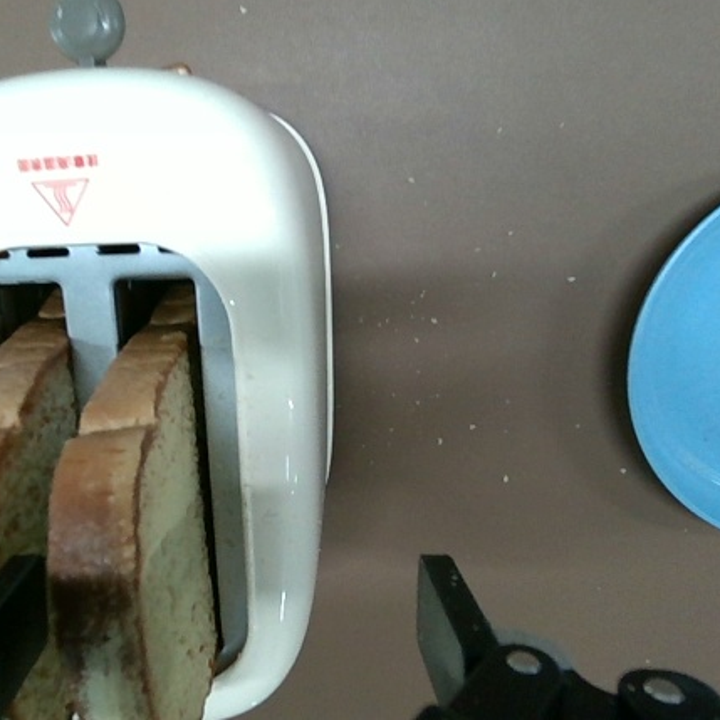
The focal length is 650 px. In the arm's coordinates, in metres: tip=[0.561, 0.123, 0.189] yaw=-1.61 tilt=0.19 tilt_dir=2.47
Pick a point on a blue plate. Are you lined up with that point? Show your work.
Blue plate: pixel (717, 349)
Spot straight below the gripper: (254, 497)
Offset right in the picture ≈ 0.214 m
Offset up in the picture ≈ 0.003 m
Picture right, in the arm's axes = (cos(yaw), sin(yaw)) = (cos(-1.61), sin(-1.61)) = (-0.039, -0.999)
Picture up, in the arm's axes = (-sin(yaw), cos(yaw)) = (0.999, -0.039)
Move = offset right * picture right + offset up * picture up = 0.214 * (-0.039, -0.999) + 0.003 * (0.999, -0.039) = (-0.005, -0.214) m
Goal = tip + move = (0.561, 0.123) + (-0.005, -0.214) = (0.556, -0.091) m
Length of the move = sqrt((-0.005)^2 + (-0.214)^2) = 0.214 m
Lined up (within 0.02 m)? 0.214 >= 0.02, so no
